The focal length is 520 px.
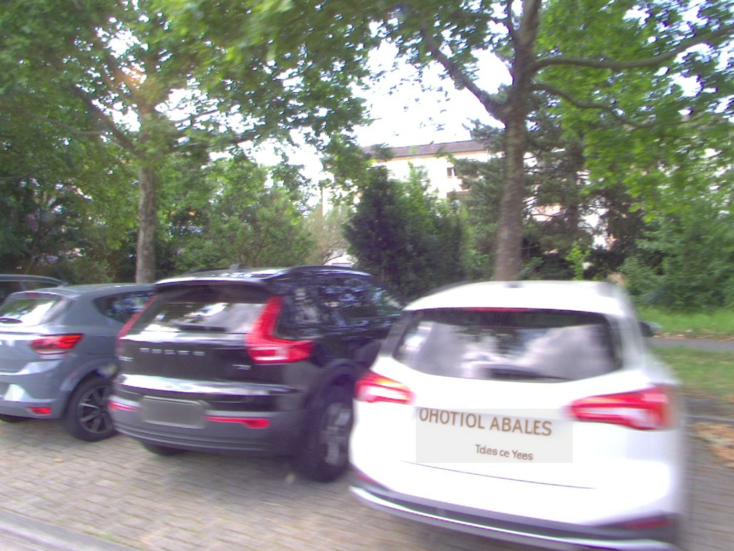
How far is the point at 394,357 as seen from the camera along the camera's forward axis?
3317mm

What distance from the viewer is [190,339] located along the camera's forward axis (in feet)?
11.7

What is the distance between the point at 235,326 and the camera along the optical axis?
138 inches

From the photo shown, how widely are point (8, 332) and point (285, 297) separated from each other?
3.00m

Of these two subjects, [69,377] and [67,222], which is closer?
[69,377]

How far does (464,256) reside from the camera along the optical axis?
52.5 feet

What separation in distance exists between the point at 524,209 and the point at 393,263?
7.51 metres

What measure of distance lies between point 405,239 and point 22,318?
1208 cm

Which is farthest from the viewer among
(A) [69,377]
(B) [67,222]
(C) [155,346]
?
(B) [67,222]

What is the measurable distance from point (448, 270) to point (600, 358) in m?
13.8

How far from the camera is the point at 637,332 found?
8.45 feet

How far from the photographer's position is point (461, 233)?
16.4m

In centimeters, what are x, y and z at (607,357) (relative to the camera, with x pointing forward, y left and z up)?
(250, -116, -38)

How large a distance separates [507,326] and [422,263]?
44.6 ft

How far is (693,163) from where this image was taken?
1276cm

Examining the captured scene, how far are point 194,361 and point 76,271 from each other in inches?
1074

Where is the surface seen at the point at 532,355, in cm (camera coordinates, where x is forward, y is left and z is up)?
(248, -80, -37)

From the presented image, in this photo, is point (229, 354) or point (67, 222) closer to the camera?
point (229, 354)

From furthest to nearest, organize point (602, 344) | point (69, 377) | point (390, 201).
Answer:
point (390, 201)
point (69, 377)
point (602, 344)

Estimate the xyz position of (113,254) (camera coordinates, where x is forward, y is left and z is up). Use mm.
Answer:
(33107, 16185, 1253)

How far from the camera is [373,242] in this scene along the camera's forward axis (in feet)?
51.6

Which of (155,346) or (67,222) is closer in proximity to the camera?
(155,346)

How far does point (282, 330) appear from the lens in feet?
12.1
